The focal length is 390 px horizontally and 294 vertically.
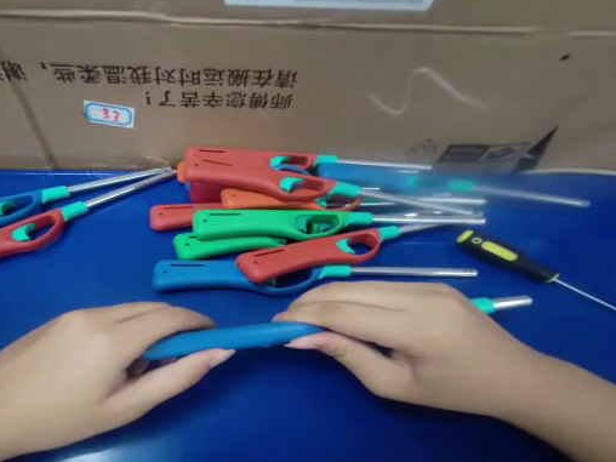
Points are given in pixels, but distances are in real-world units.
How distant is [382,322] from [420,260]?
176mm

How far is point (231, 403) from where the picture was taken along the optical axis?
0.21 m

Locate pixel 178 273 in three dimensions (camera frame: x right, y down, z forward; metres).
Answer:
(-0.098, 0.042, 0.281)

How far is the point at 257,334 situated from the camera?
20.8 centimetres

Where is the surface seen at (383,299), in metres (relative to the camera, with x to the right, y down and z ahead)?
(0.037, 0.047, 0.208)

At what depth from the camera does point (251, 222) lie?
321 mm

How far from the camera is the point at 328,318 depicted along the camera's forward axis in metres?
0.20

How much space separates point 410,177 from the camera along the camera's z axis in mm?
436

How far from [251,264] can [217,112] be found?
0.642ft

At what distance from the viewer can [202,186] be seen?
1.175 feet

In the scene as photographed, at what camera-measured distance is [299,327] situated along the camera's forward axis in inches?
8.44

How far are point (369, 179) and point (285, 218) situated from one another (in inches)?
5.06

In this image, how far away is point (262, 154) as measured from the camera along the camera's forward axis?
0.40m

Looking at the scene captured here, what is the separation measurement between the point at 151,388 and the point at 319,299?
0.11 meters

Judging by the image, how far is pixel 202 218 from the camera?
31.3 cm

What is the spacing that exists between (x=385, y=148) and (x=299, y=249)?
204 millimetres

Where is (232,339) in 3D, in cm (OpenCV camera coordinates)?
(-4.1, 7.9, 20.3)

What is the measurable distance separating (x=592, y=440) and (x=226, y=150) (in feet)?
1.22
